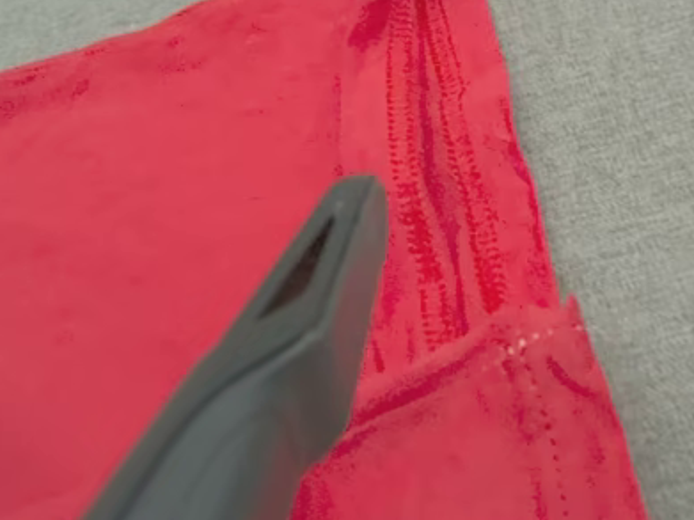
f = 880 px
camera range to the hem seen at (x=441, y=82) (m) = 0.22
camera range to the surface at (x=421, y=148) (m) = 0.20
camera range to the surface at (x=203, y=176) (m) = 0.23
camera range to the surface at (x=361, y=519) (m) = 0.16
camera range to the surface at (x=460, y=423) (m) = 0.16
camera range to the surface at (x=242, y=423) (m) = 0.08
